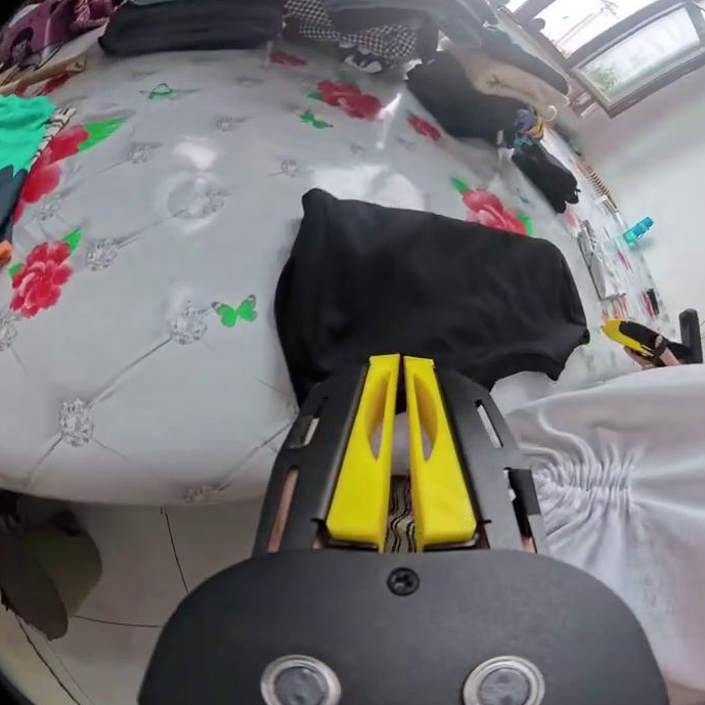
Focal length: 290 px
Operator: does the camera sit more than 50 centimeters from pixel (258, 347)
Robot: Nope
